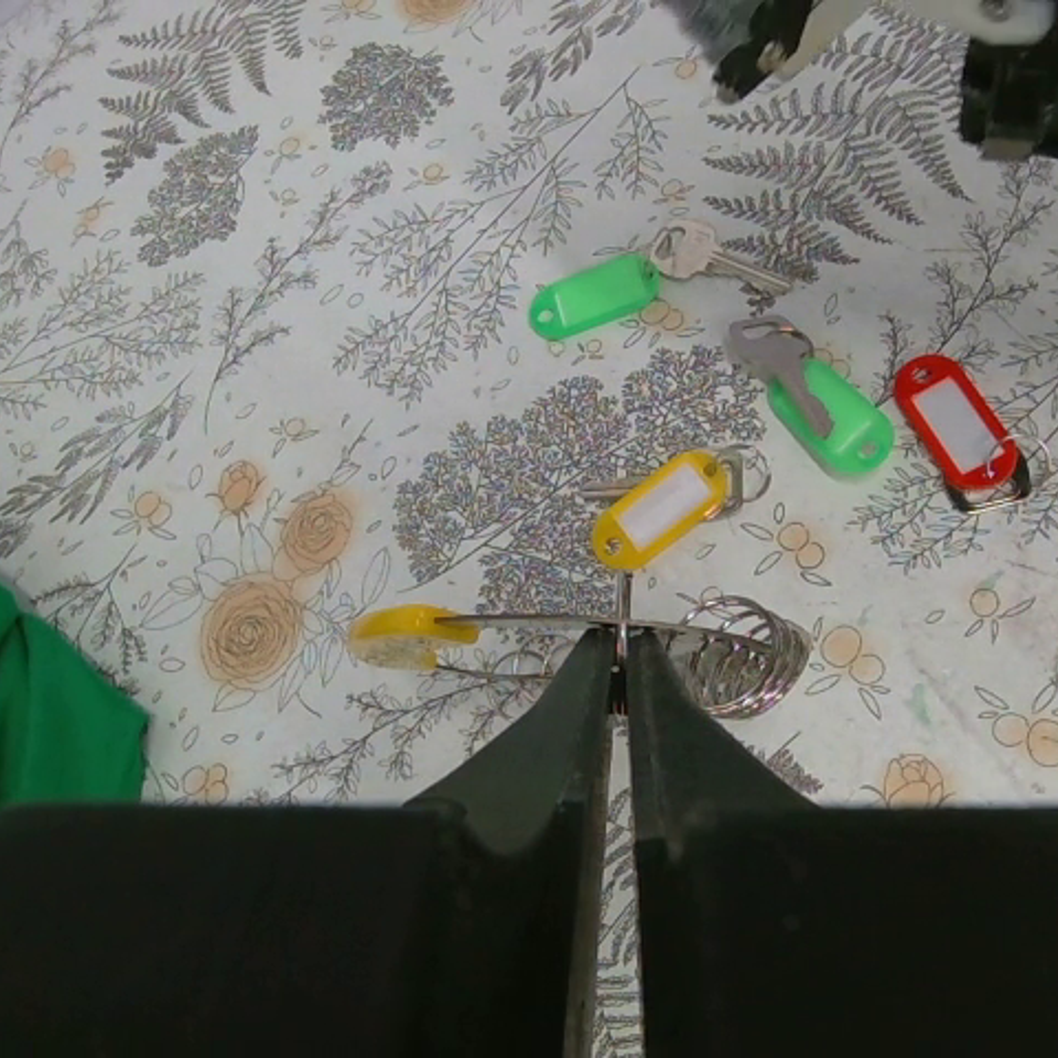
With the red-tagged key as the reference, the yellow tag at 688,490 lies to the left in the picture.
If the yellow tag were picked up and set down at the green cloth at 27,726, it would have traveled across the image to the left.
the on-screen vertical direction for getting the yellow tag to the green cloth at 27,726 is down
Considering only the image's vertical axis, the way the green cloth at 27,726 lies from the red-tagged key is down.
